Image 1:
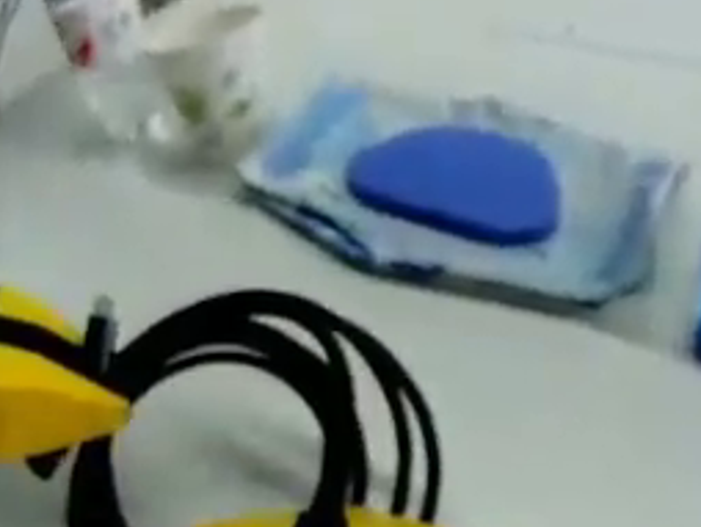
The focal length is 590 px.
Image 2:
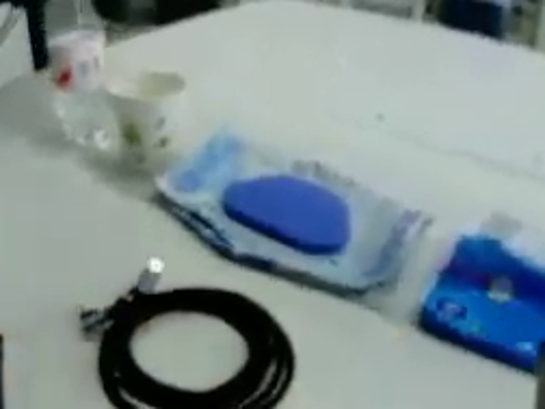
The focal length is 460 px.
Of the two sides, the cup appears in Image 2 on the left.
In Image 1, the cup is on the left.
